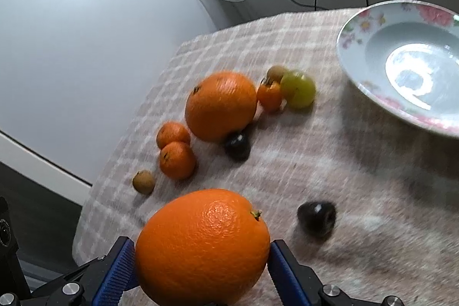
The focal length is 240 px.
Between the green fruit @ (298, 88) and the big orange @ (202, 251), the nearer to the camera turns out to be the big orange.
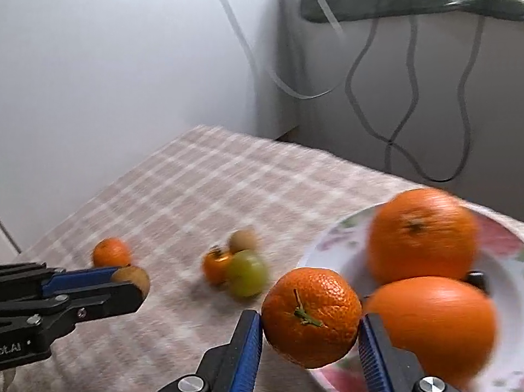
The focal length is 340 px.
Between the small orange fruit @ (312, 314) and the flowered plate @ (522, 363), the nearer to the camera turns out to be the small orange fruit.
